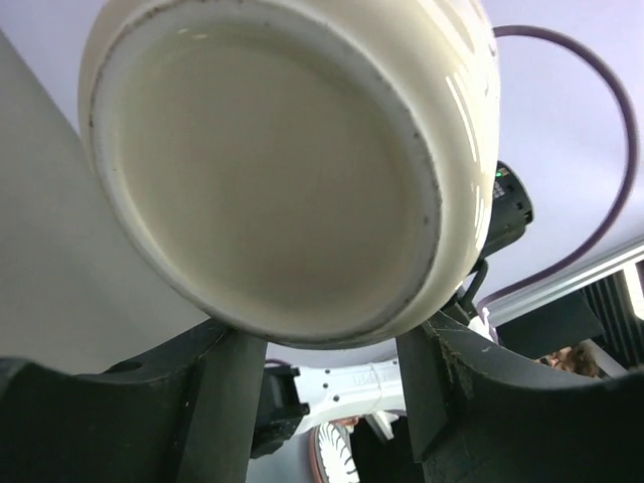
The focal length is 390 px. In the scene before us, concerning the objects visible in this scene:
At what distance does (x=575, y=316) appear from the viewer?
2.910ft

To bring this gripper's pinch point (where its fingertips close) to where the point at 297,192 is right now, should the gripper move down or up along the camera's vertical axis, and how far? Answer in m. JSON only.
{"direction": "up", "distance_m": 0.028}

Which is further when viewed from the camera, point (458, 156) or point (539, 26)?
point (539, 26)

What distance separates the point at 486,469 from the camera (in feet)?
0.211

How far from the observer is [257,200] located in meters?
0.077

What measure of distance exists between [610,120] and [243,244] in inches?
31.72

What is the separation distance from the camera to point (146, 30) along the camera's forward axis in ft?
0.200

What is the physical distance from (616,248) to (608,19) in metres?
0.413

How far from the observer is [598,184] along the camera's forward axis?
0.714 m

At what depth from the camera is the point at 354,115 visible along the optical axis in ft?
0.200

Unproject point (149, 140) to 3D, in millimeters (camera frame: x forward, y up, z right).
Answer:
(75, 20, -34)

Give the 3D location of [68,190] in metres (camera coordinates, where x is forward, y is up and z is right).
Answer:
(0.496, 0.066, -0.329)

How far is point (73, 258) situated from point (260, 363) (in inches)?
16.58

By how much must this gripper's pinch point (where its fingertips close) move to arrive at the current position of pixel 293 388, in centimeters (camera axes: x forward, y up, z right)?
(30.6, -15.1, -4.0)

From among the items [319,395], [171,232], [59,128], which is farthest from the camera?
[59,128]

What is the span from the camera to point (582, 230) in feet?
2.454

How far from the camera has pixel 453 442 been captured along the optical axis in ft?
0.243

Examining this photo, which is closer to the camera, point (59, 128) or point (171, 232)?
point (171, 232)

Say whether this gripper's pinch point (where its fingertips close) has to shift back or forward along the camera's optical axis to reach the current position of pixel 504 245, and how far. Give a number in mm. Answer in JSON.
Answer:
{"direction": "forward", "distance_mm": 161}

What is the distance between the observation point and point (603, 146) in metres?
0.687

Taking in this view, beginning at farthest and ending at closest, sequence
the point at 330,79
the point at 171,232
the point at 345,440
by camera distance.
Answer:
1. the point at 345,440
2. the point at 171,232
3. the point at 330,79

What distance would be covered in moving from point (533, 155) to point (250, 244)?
2.387 ft

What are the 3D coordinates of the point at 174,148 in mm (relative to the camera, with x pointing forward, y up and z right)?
(76, 18, -30)

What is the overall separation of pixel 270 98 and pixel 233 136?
1.1cm

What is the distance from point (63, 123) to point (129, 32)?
0.616 meters

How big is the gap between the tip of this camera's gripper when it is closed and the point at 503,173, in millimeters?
185
